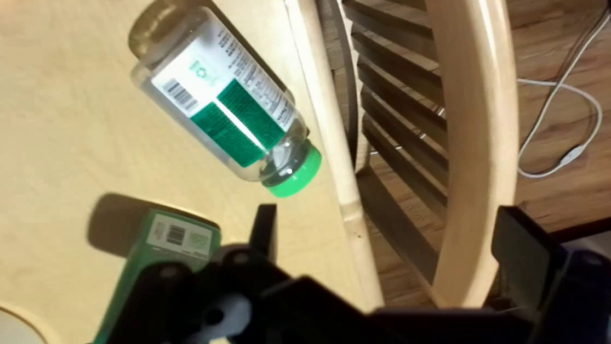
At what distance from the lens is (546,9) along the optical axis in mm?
1220

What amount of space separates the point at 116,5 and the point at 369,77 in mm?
337

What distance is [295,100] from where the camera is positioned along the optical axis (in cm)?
39.2

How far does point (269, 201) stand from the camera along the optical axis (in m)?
0.447

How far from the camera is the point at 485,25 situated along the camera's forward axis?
0.867 feet

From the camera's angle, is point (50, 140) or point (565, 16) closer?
point (50, 140)

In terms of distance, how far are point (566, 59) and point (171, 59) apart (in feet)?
4.706

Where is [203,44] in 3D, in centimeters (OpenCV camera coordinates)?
(-7.0, -8.8, 27.9)

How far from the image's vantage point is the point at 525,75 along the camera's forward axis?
1.325 meters

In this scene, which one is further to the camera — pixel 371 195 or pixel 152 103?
pixel 371 195

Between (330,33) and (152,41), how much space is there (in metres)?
0.408

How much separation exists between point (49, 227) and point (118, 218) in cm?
7.4

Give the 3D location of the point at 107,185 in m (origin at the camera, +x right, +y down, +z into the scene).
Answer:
(-0.204, 0.014, 0.416)

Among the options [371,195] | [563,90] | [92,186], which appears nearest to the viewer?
[92,186]

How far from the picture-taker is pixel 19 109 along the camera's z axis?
0.366 m

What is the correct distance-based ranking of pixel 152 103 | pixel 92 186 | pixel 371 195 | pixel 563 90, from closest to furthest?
pixel 152 103
pixel 92 186
pixel 371 195
pixel 563 90

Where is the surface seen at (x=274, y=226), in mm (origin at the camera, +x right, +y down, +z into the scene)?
(-11, 19, 141)

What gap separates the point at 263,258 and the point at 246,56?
22.5cm

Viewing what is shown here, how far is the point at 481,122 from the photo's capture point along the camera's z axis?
31.1 cm

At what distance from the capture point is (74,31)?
33.7cm

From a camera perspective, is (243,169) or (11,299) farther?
(11,299)

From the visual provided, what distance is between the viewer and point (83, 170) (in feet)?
1.327

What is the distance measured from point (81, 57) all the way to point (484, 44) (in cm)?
32.3
